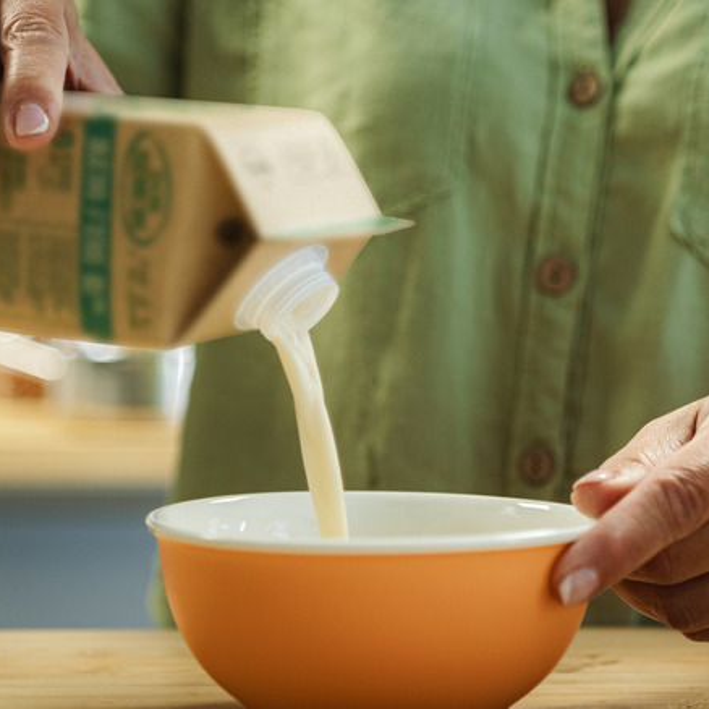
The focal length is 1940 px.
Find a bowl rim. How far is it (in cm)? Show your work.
Position in the image: (377, 543)
Endpoints: (148, 526), (585, 530)
Apparent size = √((585 − 148)² + (530 − 526)²) = 437 px
Physical size ≈ 14.1 cm
Distance from the camera = focal length × physical size ÷ apparent size = 1940 × 14.1 ÷ 437 = 62.6 cm
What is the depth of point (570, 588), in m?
0.641
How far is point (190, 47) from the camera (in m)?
0.994
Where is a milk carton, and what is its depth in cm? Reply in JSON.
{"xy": [60, 222], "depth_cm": 66.5}
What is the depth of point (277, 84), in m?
0.983
